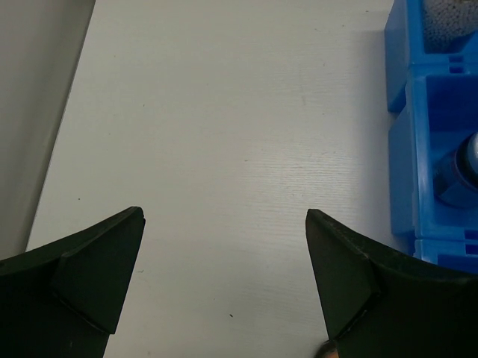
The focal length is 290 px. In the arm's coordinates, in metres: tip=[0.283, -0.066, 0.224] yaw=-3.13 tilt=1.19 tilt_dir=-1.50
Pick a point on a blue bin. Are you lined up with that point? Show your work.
Blue bin: pixel (407, 55)
Going straight down, the gripper lands at: (257, 247)
Error right in the image ≈ 0.150 m
Error up in the image ≈ 0.159 m
Image right, in the arm's axes = (cos(yaw), sin(yaw)) = (cos(-3.13), sin(-3.13)) = (-1.000, -0.012)
Image up, in the arm's axes = (-sin(yaw), cos(yaw)) = (0.012, -1.000)
Move = error right · image right + error up · image up = 0.150 · (-1.000, -0.012) + 0.159 · (0.012, -1.000) = (-0.148, -0.161) m
New position = tip + move = (0.283, -0.066) + (-0.148, -0.161) = (0.135, -0.227) m
Distance to move = √((-0.148)² + (-0.161)²) = 0.219 m
Lined up (within 0.02 m)? 0.219 ≥ 0.02, so no
